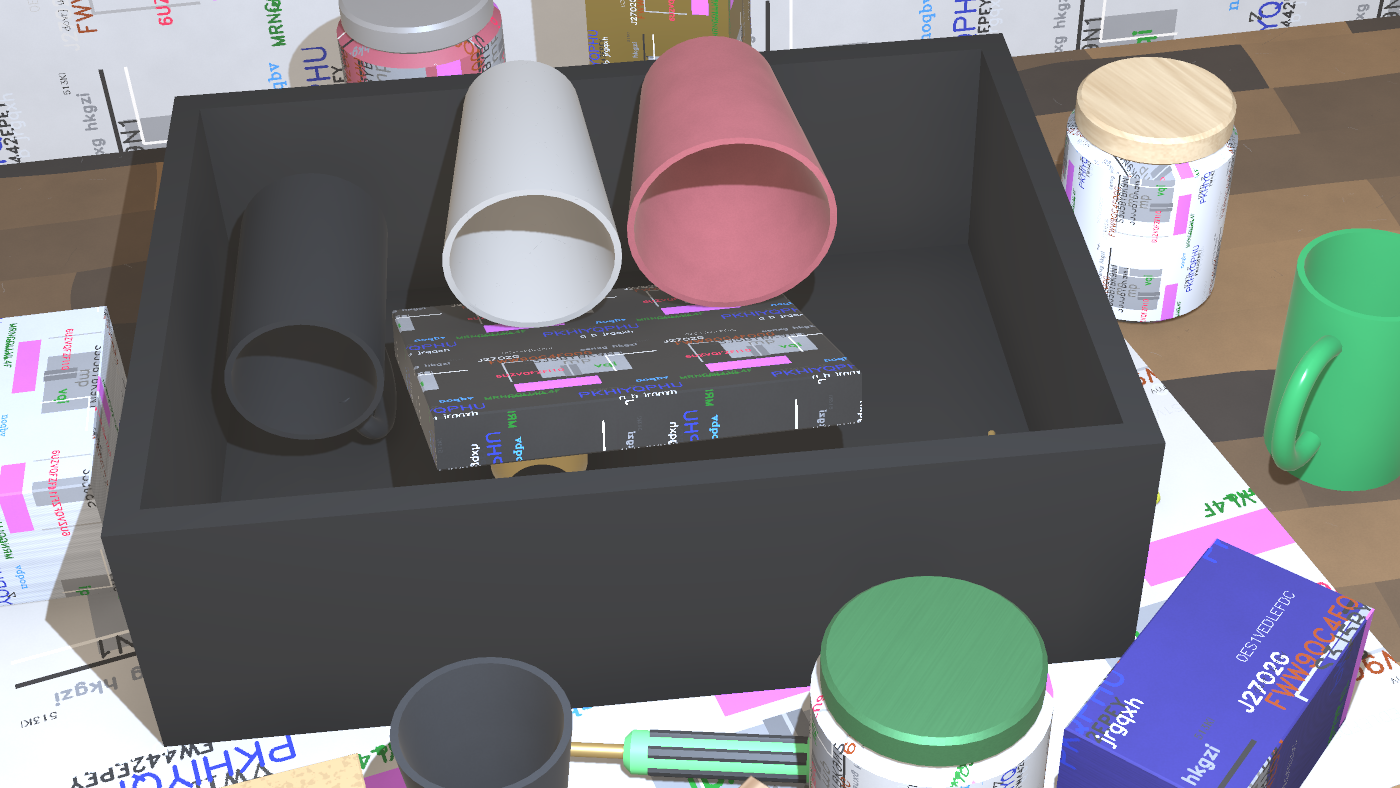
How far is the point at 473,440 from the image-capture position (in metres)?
0.823

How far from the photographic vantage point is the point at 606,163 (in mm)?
1033

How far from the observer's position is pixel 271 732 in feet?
2.797

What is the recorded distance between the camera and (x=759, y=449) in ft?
3.192

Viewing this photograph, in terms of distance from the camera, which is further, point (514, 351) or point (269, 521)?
point (514, 351)

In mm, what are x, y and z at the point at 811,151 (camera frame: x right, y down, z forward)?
(48, -105, 910)

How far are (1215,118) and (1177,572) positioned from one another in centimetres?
22.0

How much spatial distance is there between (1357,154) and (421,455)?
1.775 feet

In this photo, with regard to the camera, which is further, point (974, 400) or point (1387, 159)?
point (1387, 159)

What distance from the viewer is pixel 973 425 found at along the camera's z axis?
0.981 m

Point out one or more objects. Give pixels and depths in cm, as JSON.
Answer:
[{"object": "jar", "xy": [930, 691], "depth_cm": 72.8}, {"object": "mug", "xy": [1340, 364], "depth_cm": 90.2}]

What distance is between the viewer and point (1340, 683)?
0.804 metres

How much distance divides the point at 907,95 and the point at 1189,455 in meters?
0.222

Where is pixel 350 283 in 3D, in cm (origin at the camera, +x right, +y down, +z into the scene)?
(-15.5, -4.9, 92.8)

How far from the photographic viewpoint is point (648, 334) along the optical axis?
90.6 centimetres

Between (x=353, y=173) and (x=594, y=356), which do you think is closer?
(x=594, y=356)

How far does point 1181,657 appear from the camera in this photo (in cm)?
78.5

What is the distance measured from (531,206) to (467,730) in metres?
0.276
